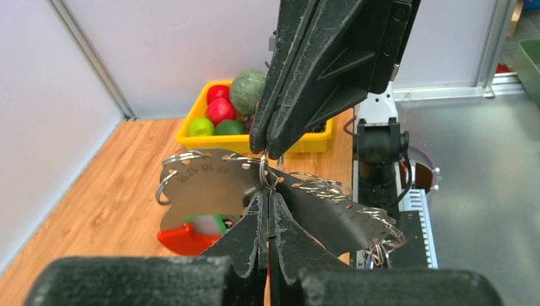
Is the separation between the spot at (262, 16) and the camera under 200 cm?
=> Yes
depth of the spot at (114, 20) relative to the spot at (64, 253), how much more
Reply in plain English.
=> Around 18.0 cm deeper.
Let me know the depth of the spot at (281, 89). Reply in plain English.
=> That's 13.5 cm.
